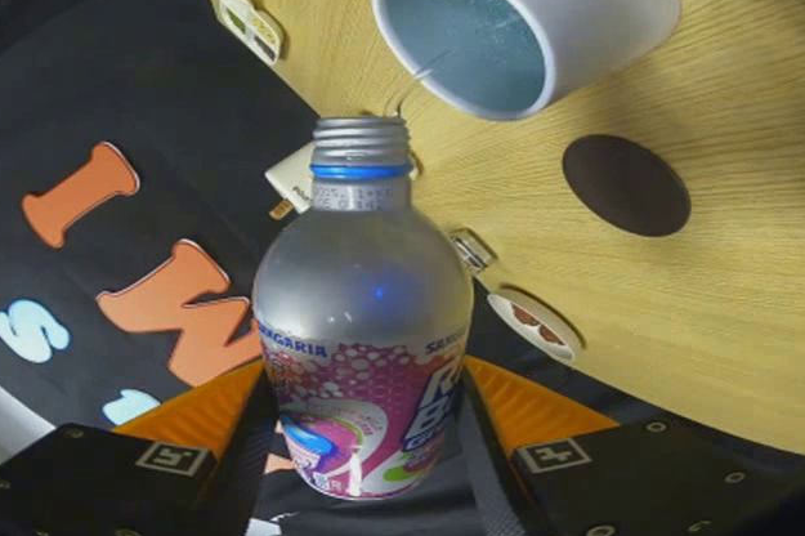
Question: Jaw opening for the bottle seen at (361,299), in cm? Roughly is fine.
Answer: The bottle seen at (361,299): about 6 cm.

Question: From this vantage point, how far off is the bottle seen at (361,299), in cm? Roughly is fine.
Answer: Roughly 10 cm.

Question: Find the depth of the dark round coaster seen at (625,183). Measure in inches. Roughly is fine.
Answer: About 7 in from the camera.

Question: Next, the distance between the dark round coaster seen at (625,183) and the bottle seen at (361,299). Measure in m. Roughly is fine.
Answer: Approximately 0.17 m.

